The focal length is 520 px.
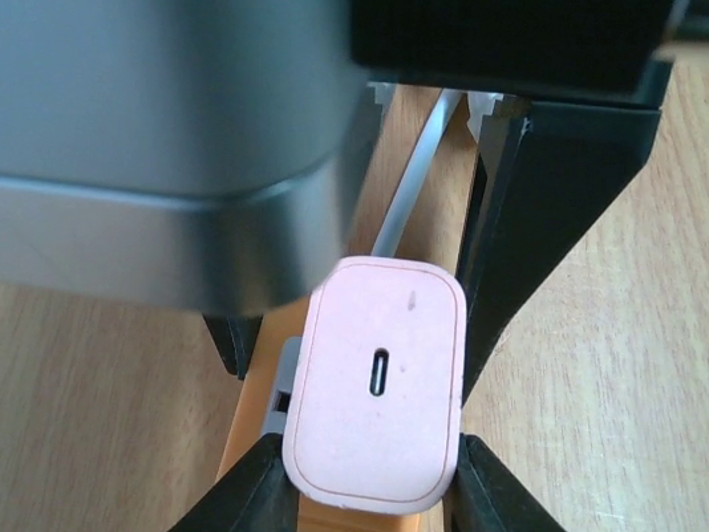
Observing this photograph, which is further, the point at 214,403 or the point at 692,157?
the point at 692,157

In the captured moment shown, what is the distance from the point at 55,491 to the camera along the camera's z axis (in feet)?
0.487

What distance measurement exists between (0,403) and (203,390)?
0.062 meters

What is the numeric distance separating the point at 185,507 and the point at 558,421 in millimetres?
112

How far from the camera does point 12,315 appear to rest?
171 millimetres

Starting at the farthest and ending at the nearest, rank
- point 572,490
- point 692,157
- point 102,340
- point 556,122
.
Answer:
point 692,157 > point 102,340 > point 572,490 > point 556,122

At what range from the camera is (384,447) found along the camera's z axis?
7.9 cm

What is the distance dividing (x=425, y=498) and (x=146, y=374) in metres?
0.114

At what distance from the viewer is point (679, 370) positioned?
158 mm

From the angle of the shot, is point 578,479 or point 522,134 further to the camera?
point 578,479

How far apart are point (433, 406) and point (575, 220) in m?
0.039

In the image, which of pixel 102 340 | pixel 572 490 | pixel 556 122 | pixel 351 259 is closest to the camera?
pixel 556 122

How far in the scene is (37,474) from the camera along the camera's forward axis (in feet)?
0.494

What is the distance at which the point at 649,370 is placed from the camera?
0.521 ft

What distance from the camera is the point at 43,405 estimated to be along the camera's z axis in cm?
15.9

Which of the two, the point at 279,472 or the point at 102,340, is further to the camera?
the point at 102,340

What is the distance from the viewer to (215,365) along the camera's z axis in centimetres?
16.3

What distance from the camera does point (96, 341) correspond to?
16.7cm

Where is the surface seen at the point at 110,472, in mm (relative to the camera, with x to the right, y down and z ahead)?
(-71, 60, 150)

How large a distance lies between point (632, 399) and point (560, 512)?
0.135 feet

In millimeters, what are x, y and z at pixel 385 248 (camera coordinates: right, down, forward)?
(11, -6, 178)

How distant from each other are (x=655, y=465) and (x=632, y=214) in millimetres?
85

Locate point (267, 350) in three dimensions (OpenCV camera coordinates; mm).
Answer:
(-22, 22, 133)
